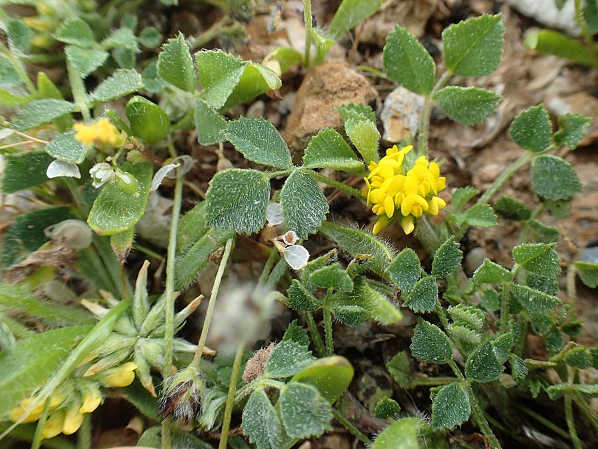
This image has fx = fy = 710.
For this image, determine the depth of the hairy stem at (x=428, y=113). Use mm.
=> 79 mm
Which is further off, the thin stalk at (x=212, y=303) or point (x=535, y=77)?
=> point (x=535, y=77)
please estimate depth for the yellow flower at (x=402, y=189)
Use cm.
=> 6.7 cm
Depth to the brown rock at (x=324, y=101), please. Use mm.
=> 80 mm
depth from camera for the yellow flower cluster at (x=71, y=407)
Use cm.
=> 6.5 cm
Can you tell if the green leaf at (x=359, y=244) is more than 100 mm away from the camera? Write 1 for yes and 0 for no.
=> 0
